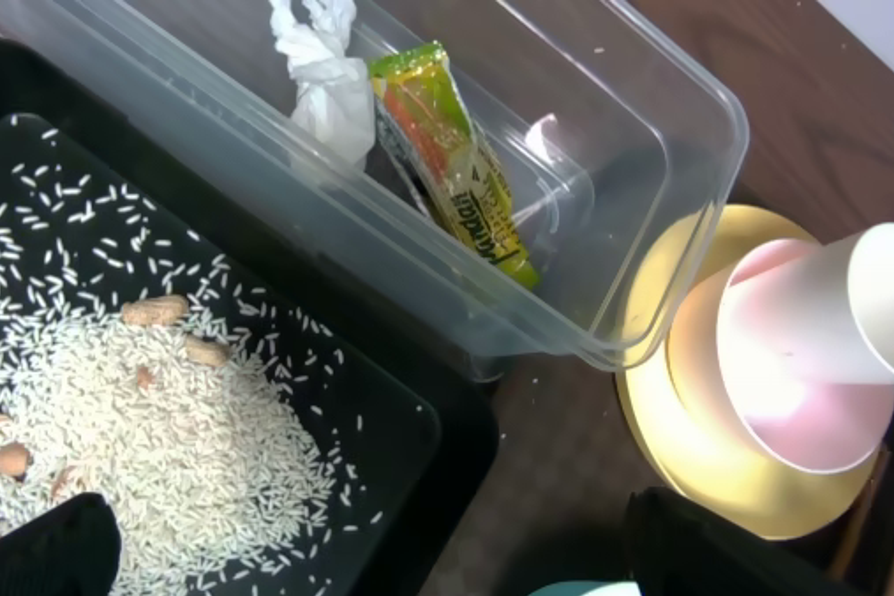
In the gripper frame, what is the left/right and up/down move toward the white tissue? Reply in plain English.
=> Shift it 1.4 centimetres left and 4.2 centimetres up.
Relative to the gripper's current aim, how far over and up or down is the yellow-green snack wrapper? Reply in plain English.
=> 3.1 centimetres right and 2.9 centimetres up should do it.
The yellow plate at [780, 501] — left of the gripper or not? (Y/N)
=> N
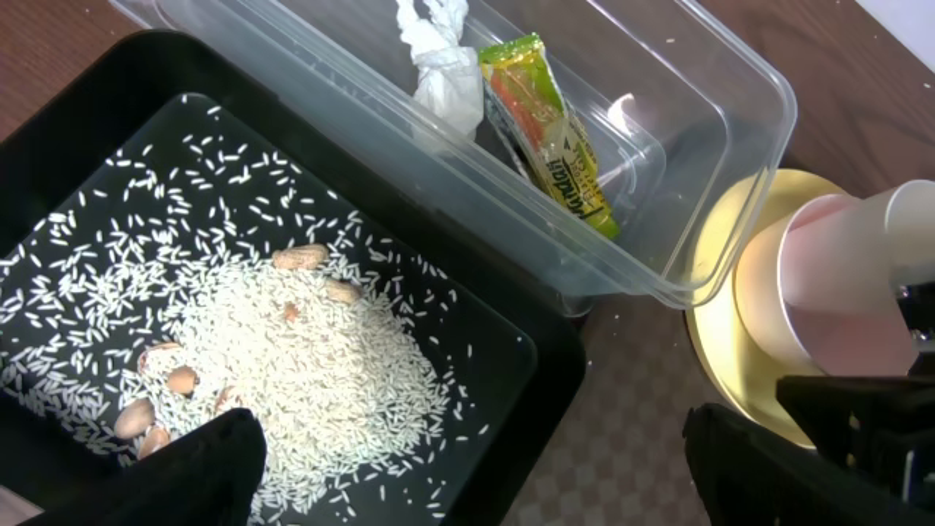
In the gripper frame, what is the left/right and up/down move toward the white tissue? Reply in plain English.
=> Shift it 1.1 centimetres left and 4.3 centimetres up.
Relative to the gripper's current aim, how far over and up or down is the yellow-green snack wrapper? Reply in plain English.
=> 3.9 centimetres right and 2.7 centimetres up should do it.
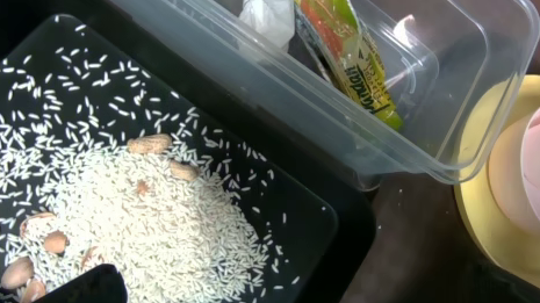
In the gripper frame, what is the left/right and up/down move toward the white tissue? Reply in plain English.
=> Shift it 1.4 centimetres left and 4.2 centimetres up.
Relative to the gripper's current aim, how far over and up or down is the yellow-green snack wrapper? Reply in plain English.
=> 3.1 centimetres right and 2.8 centimetres up should do it.
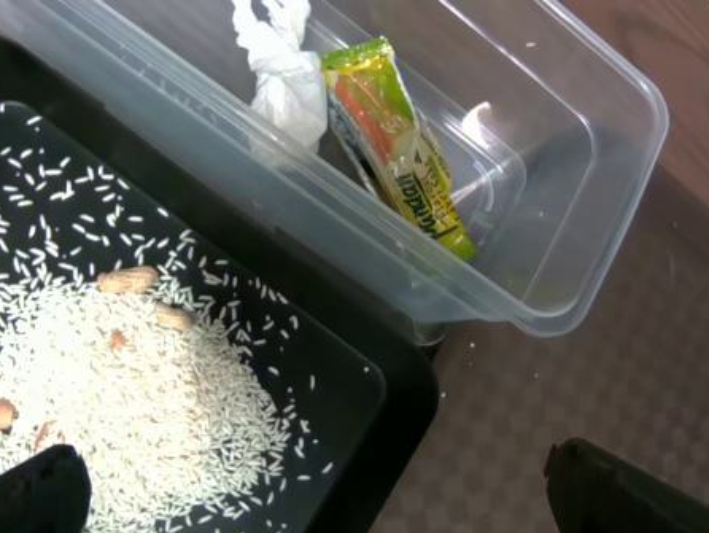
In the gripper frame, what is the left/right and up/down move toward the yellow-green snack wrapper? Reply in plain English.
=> Shift it 4.2 centimetres right and 2.4 centimetres up.
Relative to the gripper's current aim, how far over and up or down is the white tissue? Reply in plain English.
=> 1.1 centimetres left and 4.3 centimetres up should do it.
